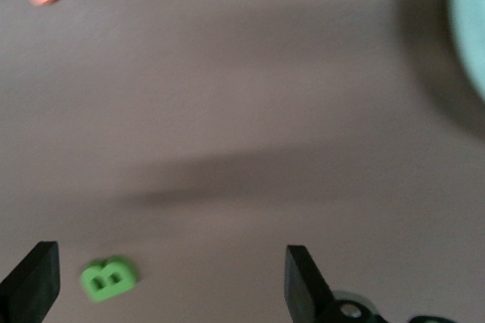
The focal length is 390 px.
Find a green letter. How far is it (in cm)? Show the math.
Position in the image: (109, 278)
Endpoints: (81, 287), (135, 266)
Apparent span = sqrt((135 - 81)**2 + (287 - 266)**2) = 58 px
Actual span ~ 3.6 cm
Depth = focal length * actual span / apparent span = 390 * 3.6 / 58 = 24.2 cm
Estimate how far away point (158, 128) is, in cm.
22.6
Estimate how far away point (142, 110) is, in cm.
22.4
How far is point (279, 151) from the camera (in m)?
0.228
